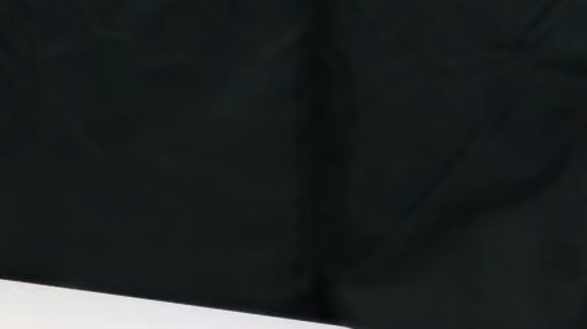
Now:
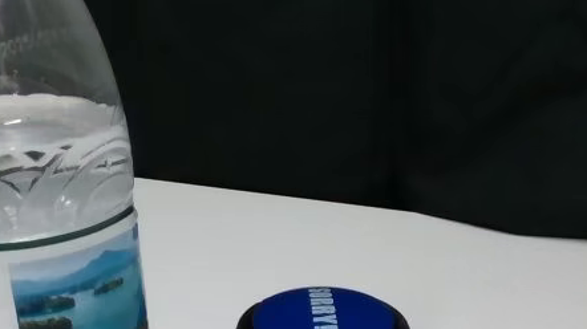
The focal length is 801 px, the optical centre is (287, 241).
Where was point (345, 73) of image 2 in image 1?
[264, 175]
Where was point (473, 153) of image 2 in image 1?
[404, 265]
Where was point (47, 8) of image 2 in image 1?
out of view
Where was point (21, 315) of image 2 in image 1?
out of view
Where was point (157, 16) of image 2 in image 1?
[53, 110]
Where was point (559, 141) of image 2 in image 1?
[497, 255]
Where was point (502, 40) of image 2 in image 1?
[433, 147]
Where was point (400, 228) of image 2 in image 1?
out of view
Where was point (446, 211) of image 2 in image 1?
[377, 326]
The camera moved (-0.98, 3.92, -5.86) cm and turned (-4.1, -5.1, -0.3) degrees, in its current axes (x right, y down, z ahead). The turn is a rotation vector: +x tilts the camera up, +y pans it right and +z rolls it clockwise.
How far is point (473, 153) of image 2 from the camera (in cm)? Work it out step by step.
In image 1: (404, 265)
Lens distortion: small
With the camera's turn undone = (404, 265) rotated by (4.1, 5.1, 0.3) degrees = (478, 208)
Disparity in y = 208 - 153 = 55 px
Pixels from centre = 208 - 241 = -33 px
Depth = (focal length · move down - pixels from centre · move ahead) / disparity = (801 · 3.92 - (-33) · (-5.86)) / 55 = (3139.92 - 193.38) / 55 = 2946.54 / 55 = 53.6 cm
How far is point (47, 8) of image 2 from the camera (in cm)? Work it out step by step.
In image 1: out of view, so can't triangulate
Depth ≈ 20.0 cm
